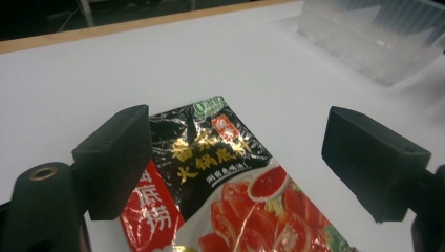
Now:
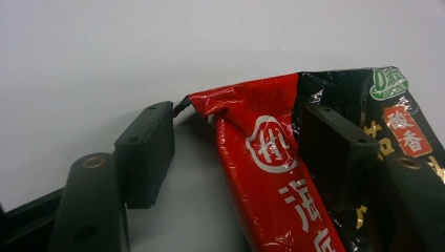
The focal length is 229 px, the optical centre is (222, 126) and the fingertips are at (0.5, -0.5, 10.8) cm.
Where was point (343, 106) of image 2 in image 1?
[176, 129]
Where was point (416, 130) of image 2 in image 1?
[230, 126]
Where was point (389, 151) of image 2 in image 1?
[215, 142]
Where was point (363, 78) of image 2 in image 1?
[188, 109]
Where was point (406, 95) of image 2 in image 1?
[226, 107]
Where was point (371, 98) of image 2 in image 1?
[197, 117]
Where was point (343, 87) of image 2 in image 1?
[173, 119]
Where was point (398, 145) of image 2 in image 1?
[220, 137]
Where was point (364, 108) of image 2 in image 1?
[199, 123]
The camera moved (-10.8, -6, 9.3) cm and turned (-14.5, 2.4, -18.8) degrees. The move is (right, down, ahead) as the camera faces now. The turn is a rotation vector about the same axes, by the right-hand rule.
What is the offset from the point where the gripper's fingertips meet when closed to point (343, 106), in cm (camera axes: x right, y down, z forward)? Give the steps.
In image 1: (176, 129)
Lens distortion: small
Corrected for the turn = (176, 129) rotated by (14.5, -2.4, 18.8) degrees = (175, 53)
Shift in x = 175 − 343 = -168 px
Pixels from centre = 175 − 222 = -47 px
Depth = (focal length × move right − pixels from centre × move ahead) / shift = (229 × (-10.8) − (-47) × 9.3) / (-168) = (-2473.2 − (-437.1)) / (-168) = -2036.1 / (-168) = 12.1 cm
Right of the camera = (x − centre x) × depth / focal length = (343 − 222) × 12.1 / 229 = 6.4 cm
Down from the camera = (y − centre y) × depth / focal length = (106 − 126) × 12.1 / 229 = -1.1 cm
From the fingertips = (right, down, depth) − fingertips = (6.4, -1.1, 12.1) − (0.5, -0.5, 10.8) = (5.9, -0.6, 1.3) cm
If I closed now, would that point be between the fingertips? no
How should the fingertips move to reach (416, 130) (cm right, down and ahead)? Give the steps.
In image 1: (230, 126)
Lens distortion: small
Corrected for the turn = (230, 126) rotated by (14.5, -2.4, 18.8) degrees = (230, 69)
Shift in x = 230 − 416 = -186 px
Pixels from centre = 230 − 222 = 8 px
Depth = (focal length × move right − pixels from centre × move ahead) / shift = (229 × (-10.8) − 8 × 9.3) / (-186) = (-2473.2 − 74.4) / (-186) = -2547.6 / (-186) = 13.7 cm
Right of the camera = (x − centre x) × depth / focal length = (416 − 222) × 13.7 / 229 = 11.6 cm
Down from the camera = (y − centre y) × depth / focal length = (130 − 126) × 13.7 / 229 = 0.2 cm
From the fingertips = (right, down, depth) − fingertips = (11.6, 0.2, 13.7) − (0.5, -0.5, 10.8) = (11.1, 0.7, 2.9) cm
If I closed now, would that point be between the fingertips? no
